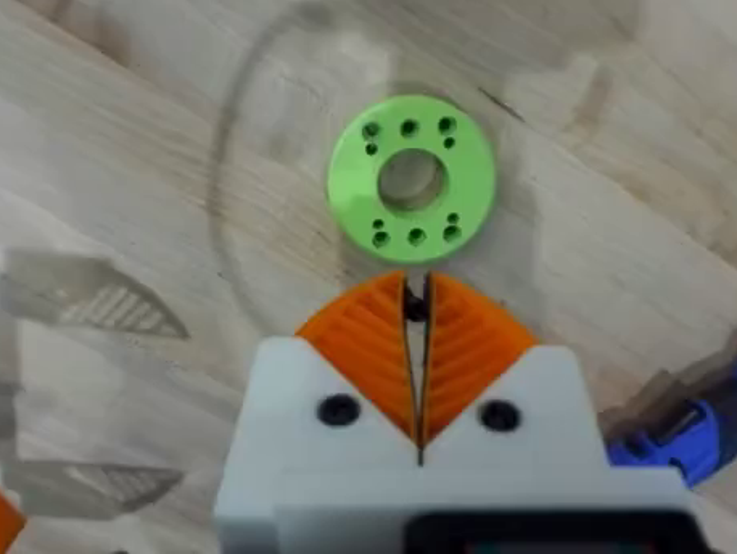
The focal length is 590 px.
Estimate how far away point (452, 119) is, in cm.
30.0
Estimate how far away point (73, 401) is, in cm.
35.7
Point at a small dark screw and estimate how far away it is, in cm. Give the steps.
Location: (338, 411)
Endpoints: (317, 409), (359, 409)
Size in the image = 359 - 317 = 42 px
True size ≈ 1.0 cm
Distance from the camera = focal length * true size / size in the image = 590 * 1.0 / 42 = 14.0 cm
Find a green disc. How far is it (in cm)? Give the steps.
Location: (409, 234)
Endpoints: (352, 238), (472, 119)
Size in the image = sqrt((472 - 352)^2 + (238 - 119)^2) = 169 px
True size ≈ 8.7 cm
Distance from the camera = focal length * true size / size in the image = 590 * 8.7 / 169 = 30.4 cm
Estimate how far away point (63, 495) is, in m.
0.38
